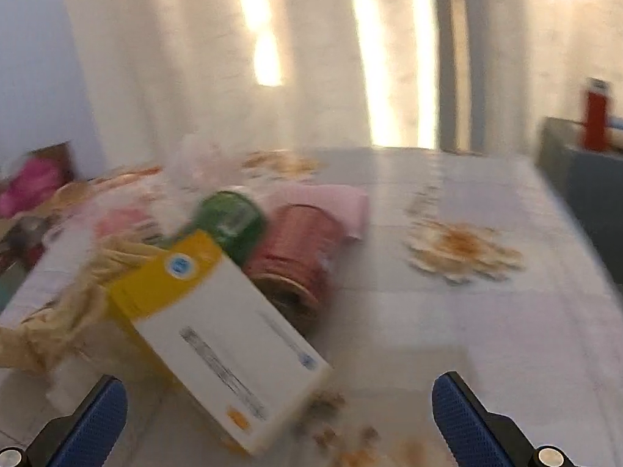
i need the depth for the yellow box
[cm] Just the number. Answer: 18.1
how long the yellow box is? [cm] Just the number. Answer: 11.0
